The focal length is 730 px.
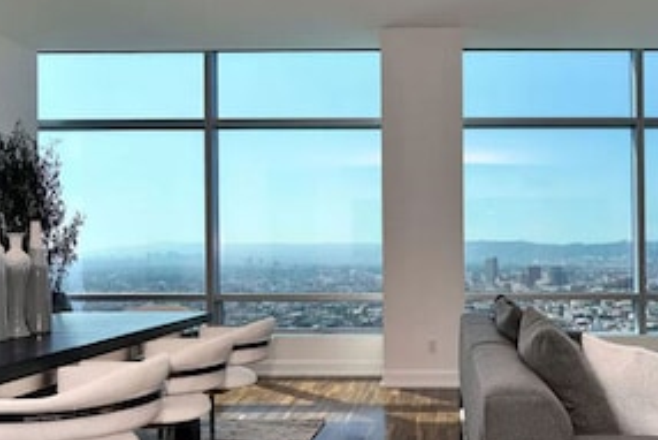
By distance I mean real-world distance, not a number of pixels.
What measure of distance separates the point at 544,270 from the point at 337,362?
2157 millimetres

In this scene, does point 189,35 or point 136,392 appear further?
point 189,35

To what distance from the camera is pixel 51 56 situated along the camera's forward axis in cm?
752

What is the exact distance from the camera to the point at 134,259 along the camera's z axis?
734 cm

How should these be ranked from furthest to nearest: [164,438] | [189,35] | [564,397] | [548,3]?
1. [189,35]
2. [548,3]
3. [164,438]
4. [564,397]

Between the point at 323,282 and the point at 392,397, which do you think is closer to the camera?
the point at 392,397

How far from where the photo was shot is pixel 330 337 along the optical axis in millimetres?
6954

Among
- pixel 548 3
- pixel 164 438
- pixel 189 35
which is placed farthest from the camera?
pixel 189 35

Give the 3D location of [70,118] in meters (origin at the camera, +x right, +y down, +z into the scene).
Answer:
(-2.47, -0.96, 7.49)

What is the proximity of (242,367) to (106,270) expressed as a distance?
11.2 ft

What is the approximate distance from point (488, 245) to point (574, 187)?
0.98 meters

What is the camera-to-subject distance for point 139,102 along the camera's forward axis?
7391 millimetres

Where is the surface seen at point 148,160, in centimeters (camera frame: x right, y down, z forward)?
(-171, -56, 737)

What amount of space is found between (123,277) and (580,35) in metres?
4.82

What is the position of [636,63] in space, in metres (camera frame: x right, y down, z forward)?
(2.92, -1.48, 6.81)

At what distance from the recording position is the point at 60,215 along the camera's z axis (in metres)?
6.61

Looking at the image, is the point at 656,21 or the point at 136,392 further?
the point at 656,21

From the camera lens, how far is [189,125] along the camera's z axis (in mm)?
7290

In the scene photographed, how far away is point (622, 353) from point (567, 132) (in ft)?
15.4

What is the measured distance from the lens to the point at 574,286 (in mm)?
6799

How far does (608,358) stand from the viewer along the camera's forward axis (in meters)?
2.56

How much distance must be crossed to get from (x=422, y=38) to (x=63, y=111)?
3.60m

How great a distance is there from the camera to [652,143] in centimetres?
676
